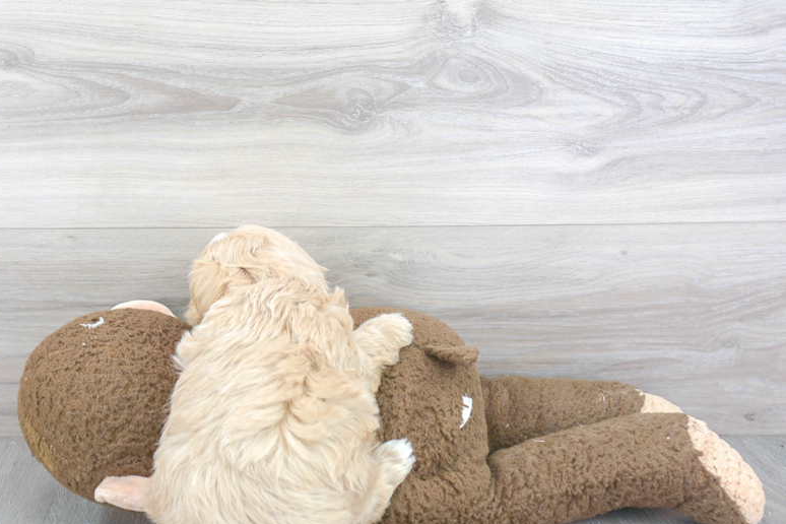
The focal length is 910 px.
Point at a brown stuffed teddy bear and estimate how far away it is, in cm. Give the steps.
Position in the image: (424, 407)
Edge pixels: (18, 397), (760, 483)
Apparent span = sqrt((760 - 18)^2 + (483 - 397)^2) = 747 px
Real span ≈ 59.0 cm
Depth = focal length * real span / apparent span = 910 * 59.0 / 747 = 71.9 cm
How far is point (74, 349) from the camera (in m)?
0.709
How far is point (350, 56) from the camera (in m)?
0.791
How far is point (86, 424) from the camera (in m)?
0.689
